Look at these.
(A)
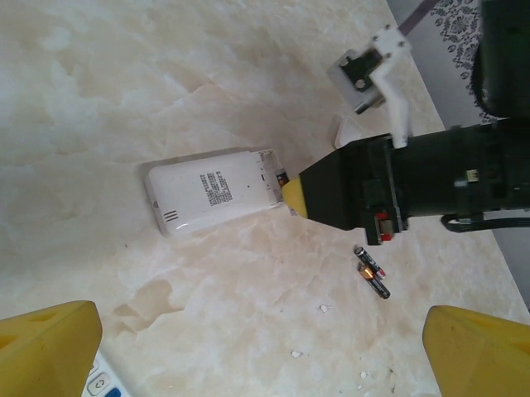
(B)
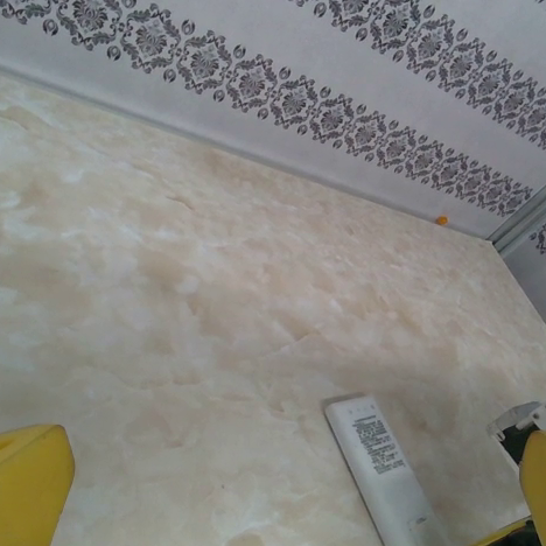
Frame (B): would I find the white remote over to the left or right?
right
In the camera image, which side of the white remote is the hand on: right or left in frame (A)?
right
